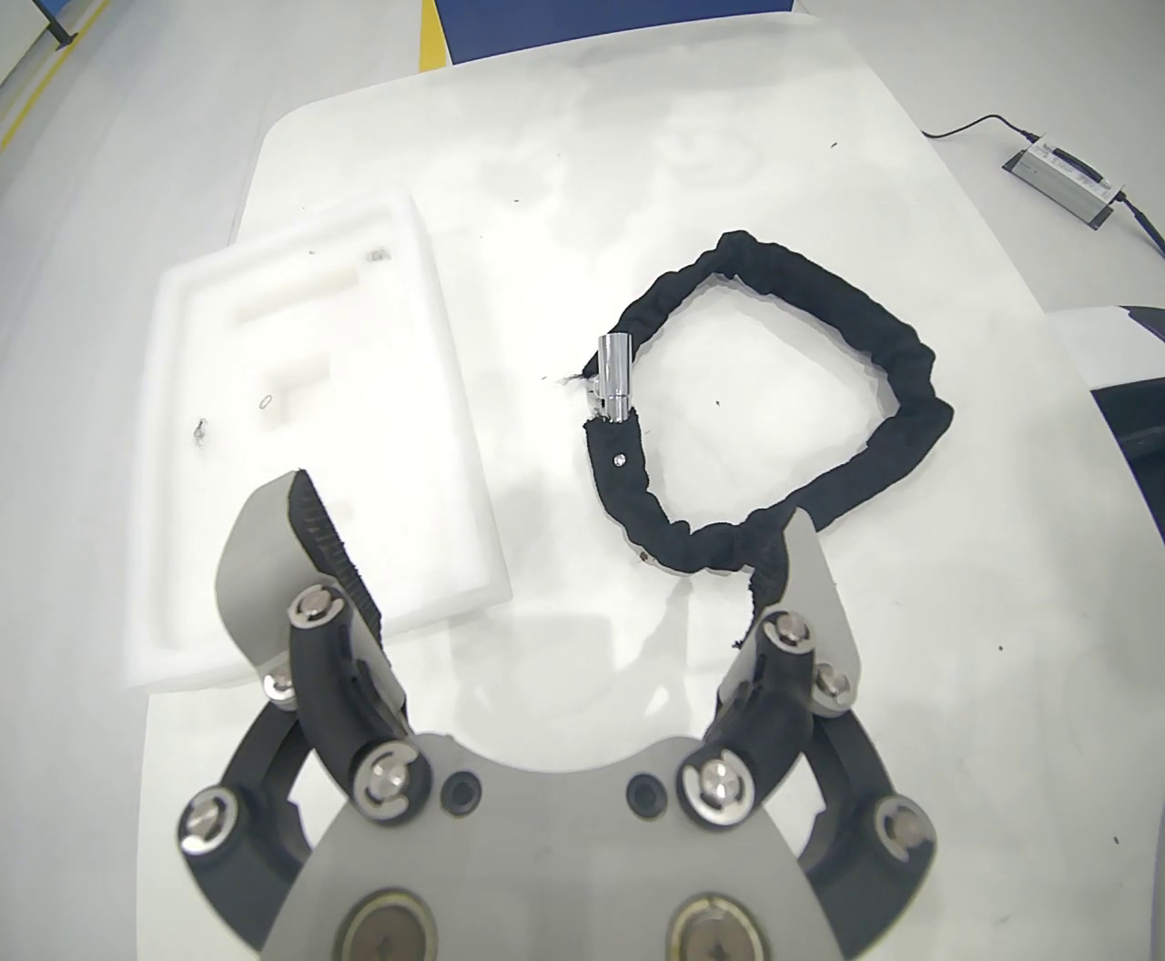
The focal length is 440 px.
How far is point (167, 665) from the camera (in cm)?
21.3
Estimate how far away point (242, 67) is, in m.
1.69
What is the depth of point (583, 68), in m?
0.41
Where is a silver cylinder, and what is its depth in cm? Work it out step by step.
Location: (612, 389)
Edges: (613, 333), (613, 420)
Apparent span = 420 - 333 = 87 px
Actual span ≈ 4.9 cm
Distance = focal length * actual span / apparent span = 440 * 4.9 / 87 = 24.8 cm
